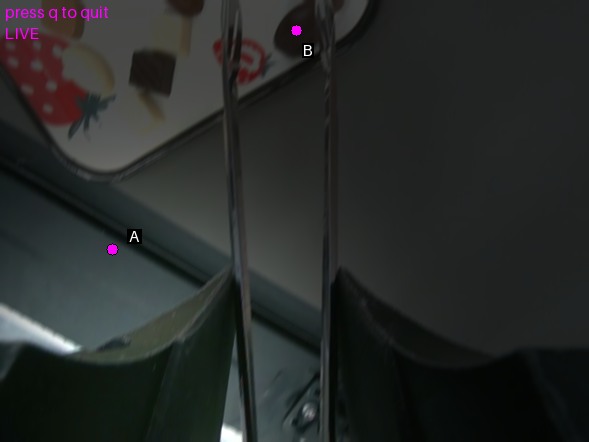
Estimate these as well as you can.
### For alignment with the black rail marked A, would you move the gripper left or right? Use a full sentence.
Horizontally, the black rail marked A is offset from the gripper to the left.

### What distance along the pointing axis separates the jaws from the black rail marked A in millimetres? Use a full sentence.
Along where the gripper points, the separation between its tips and the black rail marked A is 100 mm.

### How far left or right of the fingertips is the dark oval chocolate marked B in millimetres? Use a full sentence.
To be in line with the dark oval chocolate marked B, the fingertips should slide 6 mm to the right.

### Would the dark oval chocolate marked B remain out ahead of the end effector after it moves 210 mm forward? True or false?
False.

